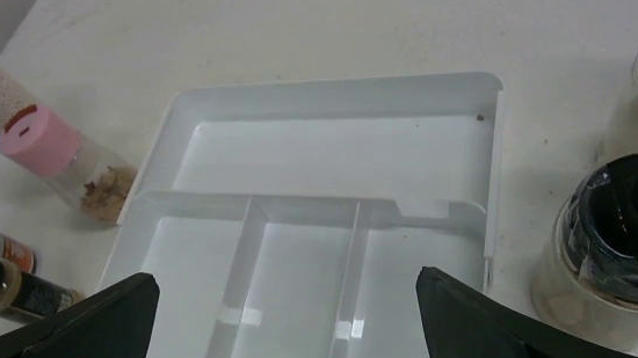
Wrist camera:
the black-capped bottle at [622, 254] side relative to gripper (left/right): Right
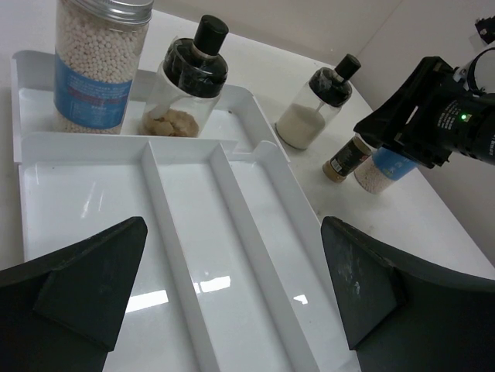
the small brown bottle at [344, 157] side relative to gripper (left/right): Right
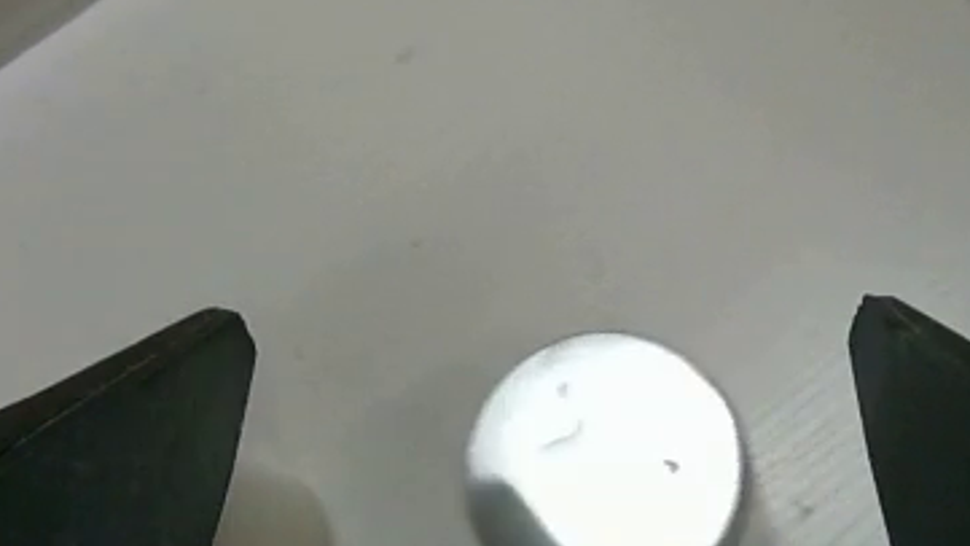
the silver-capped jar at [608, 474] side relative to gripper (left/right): Right
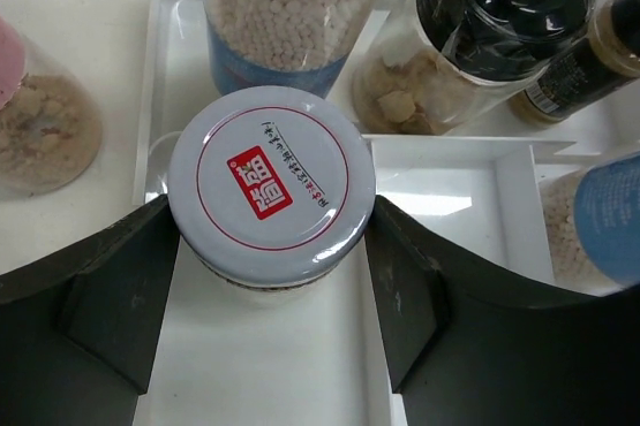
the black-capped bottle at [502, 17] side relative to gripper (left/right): Right
